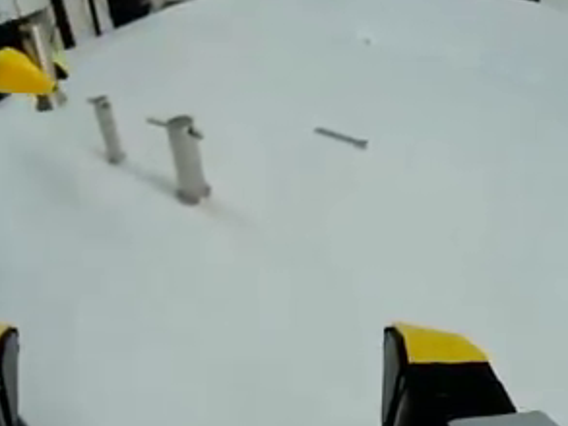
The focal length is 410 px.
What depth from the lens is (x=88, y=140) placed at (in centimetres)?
37.7

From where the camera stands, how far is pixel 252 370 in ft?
0.668

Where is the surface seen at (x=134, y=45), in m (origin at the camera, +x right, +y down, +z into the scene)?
(-0.240, -0.276, 0.604)

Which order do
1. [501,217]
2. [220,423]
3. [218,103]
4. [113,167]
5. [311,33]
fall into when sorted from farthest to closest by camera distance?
[311,33] → [218,103] → [113,167] → [501,217] → [220,423]

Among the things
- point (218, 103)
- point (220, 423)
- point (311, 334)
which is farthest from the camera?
point (218, 103)

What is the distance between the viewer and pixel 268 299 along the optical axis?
0.238m

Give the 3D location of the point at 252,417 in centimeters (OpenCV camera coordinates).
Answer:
(-1.0, 10.0, 18.3)

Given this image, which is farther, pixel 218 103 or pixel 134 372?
pixel 218 103

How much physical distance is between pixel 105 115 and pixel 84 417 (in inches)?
9.61

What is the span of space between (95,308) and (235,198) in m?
0.131

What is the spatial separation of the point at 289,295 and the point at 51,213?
0.201 meters

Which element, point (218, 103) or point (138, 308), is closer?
point (138, 308)

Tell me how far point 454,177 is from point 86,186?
30.8 centimetres

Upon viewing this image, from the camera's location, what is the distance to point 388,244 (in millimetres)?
268

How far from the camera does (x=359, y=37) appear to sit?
0.573 metres

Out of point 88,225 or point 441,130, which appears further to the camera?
point 441,130

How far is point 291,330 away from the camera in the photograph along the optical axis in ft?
0.731

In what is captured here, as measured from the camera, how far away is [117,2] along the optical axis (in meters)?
2.111

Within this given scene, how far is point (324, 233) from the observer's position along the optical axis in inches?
10.92

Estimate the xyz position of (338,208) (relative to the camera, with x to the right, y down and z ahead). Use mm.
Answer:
(39, -3, 297)

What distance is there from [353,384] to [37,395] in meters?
0.166

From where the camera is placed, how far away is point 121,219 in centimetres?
28.9

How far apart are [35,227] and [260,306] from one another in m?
0.190
